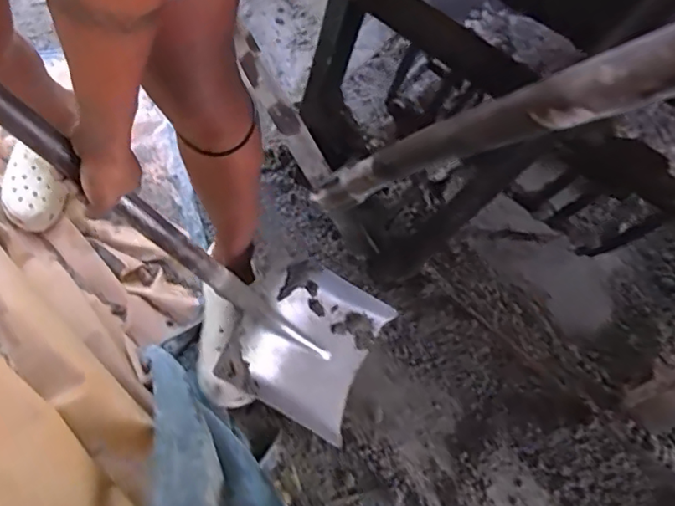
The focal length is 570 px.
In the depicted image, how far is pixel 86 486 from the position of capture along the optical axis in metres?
0.634

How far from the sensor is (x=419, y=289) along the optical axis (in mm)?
1116

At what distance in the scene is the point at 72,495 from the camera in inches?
24.04

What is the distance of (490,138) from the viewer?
528 millimetres

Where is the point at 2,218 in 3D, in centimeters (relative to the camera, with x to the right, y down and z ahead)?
(-63.0, -6.1, 96.8)

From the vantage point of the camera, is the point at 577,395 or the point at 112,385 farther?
the point at 577,395

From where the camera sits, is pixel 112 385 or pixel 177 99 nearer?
pixel 177 99

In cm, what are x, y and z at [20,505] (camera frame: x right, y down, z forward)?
(-32.1, 25.2, 56.3)

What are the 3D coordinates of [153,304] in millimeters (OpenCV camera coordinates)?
(-344, 92, 1025)

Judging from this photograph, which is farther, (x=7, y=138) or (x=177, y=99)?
(x=7, y=138)

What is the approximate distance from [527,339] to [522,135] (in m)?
0.692

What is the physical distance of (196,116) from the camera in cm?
62.5

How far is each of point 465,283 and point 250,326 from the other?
0.460 metres

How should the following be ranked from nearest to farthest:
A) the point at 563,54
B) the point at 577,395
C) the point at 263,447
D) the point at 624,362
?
the point at 563,54, the point at 263,447, the point at 577,395, the point at 624,362

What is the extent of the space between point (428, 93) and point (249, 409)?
0.637m

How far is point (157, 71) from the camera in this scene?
23.01 inches

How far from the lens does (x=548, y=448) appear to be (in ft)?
3.654

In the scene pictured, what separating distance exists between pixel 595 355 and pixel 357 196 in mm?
634

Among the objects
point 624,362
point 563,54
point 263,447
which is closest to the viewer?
point 563,54

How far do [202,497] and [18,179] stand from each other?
68.9cm

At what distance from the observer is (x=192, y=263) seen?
74.5 cm

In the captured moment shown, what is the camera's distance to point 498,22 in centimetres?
60.3

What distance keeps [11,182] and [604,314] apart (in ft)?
3.857
